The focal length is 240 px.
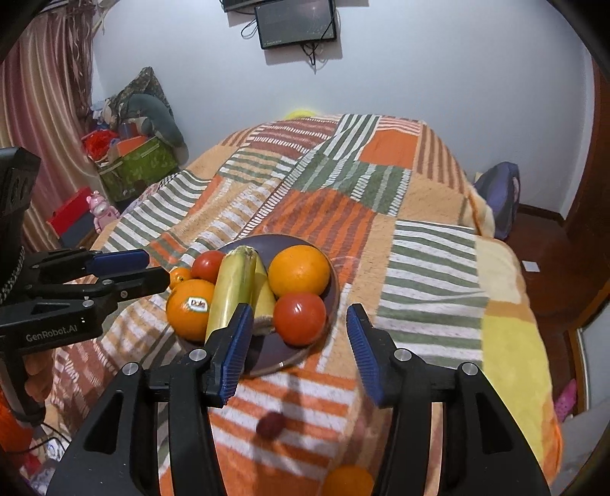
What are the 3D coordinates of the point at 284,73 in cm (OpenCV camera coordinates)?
(-7.1, -96.7, 100.1)

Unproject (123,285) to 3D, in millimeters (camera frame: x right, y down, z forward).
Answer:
(-107, 20, 115)

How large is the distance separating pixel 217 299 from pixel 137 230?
0.314 meters

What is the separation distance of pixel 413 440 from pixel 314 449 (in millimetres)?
149

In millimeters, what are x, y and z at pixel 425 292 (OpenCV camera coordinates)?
(140, 44, 230)

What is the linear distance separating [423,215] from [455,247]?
0.114m

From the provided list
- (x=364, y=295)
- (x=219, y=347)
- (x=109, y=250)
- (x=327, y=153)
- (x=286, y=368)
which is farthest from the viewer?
(x=327, y=153)

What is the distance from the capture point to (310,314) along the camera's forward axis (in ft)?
0.599

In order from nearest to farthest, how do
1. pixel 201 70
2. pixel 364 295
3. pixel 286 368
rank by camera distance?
pixel 286 368 → pixel 364 295 → pixel 201 70

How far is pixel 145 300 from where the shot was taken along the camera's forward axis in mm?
279

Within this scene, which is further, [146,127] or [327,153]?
[146,127]

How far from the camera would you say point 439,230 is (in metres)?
0.289

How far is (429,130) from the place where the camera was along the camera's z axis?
0.511 m

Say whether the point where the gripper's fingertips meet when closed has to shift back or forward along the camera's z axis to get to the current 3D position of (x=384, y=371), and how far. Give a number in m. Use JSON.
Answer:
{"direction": "back", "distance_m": 0.062}

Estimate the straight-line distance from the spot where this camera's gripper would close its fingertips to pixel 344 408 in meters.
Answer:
0.104

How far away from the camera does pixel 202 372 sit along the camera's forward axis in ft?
0.223

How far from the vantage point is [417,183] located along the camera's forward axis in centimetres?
37.8

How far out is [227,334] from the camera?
0.088 meters

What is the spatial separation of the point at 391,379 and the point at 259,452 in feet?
0.500

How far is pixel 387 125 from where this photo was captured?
531 millimetres

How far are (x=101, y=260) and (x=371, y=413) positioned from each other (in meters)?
0.250

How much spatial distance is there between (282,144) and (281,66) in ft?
2.898

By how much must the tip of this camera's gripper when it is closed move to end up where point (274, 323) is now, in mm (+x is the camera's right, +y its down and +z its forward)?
(-21, 24, 68)

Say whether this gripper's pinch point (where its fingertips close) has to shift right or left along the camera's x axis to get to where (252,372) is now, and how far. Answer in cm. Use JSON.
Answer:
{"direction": "left", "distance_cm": 4.1}

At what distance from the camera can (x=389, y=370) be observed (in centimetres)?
6.8

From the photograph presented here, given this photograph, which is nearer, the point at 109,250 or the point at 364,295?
the point at 364,295

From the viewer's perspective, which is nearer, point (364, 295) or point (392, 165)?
point (364, 295)
